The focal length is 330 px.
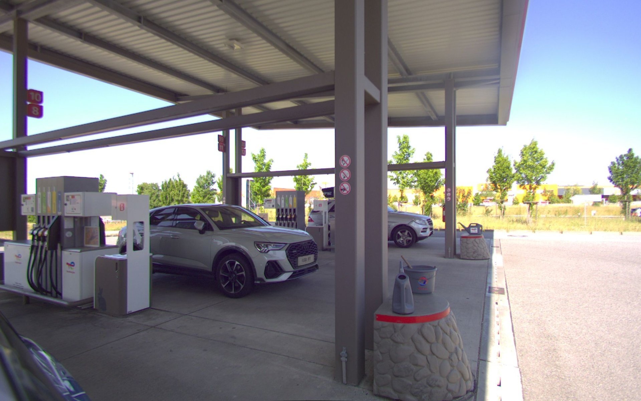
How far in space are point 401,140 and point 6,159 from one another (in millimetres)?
21558

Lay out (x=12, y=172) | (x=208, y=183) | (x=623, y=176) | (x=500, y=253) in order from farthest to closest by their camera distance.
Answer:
(x=208, y=183) → (x=623, y=176) → (x=500, y=253) → (x=12, y=172)

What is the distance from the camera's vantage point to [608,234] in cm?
1463

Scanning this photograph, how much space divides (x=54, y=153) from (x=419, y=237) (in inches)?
391

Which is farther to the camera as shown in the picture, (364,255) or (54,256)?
(364,255)

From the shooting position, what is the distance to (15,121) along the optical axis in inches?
277

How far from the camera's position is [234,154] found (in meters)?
13.2

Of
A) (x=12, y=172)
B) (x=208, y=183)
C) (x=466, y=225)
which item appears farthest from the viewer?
(x=208, y=183)

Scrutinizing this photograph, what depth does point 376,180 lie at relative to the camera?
109 ft

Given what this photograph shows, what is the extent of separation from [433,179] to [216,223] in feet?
75.1

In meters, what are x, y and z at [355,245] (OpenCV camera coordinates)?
(1.26, 1.42, 10.52)

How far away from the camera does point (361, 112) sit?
2.65 metres

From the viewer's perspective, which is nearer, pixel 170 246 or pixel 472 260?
pixel 170 246

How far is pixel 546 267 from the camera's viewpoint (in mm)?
7385

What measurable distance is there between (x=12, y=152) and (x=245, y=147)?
7.62m

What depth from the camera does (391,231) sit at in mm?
11432

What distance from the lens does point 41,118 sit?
748cm

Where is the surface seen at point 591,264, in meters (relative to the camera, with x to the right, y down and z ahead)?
(6.31, 1.44, 7.62)

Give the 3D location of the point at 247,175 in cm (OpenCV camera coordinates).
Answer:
(-247, -83, 1210)

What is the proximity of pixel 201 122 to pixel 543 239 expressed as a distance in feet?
45.7

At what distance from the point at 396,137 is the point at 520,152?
8032mm

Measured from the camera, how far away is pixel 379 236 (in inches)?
456

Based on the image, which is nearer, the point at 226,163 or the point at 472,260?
the point at 472,260
